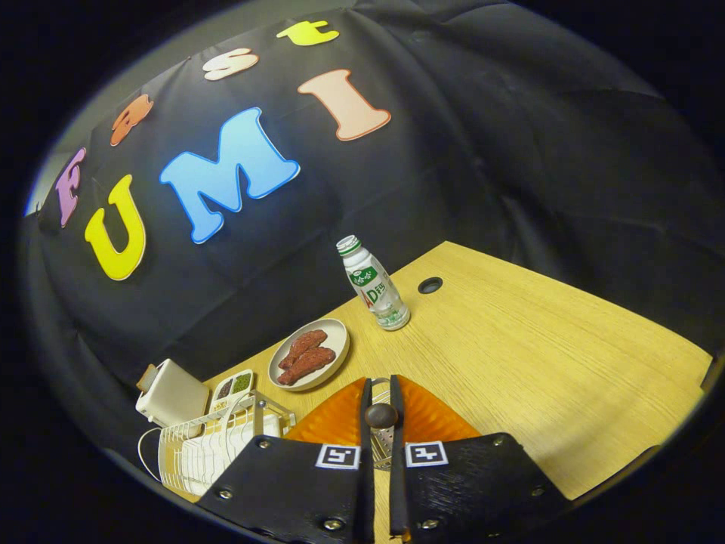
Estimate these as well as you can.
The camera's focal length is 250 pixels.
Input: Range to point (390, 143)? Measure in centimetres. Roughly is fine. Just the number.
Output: 58
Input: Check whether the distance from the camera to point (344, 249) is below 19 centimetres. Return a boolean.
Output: False
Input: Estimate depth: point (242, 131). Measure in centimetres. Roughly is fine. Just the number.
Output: 49
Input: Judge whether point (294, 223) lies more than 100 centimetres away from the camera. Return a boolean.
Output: False
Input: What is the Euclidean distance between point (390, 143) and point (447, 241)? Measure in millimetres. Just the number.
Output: 367
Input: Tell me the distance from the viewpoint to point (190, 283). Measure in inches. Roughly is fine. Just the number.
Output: 22
